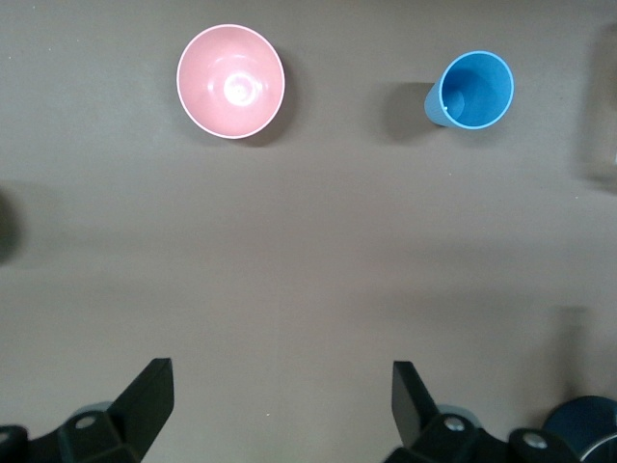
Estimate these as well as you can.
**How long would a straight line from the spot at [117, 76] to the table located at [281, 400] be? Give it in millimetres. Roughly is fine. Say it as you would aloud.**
five hundred forty-four millimetres

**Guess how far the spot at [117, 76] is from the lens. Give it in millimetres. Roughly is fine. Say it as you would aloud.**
five hundred sixteen millimetres

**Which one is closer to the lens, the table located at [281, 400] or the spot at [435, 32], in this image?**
the spot at [435, 32]

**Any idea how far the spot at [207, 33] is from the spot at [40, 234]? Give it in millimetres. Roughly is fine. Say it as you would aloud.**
three hundred ninety millimetres

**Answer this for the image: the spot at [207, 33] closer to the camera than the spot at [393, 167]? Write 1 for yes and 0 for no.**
1

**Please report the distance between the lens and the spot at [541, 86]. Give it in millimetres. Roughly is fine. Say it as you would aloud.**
five hundred five millimetres

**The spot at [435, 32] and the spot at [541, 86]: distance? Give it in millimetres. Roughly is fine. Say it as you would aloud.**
one hundred sixty-four millimetres

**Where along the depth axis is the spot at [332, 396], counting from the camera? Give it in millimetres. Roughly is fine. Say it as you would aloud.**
five hundred ninety-seven millimetres

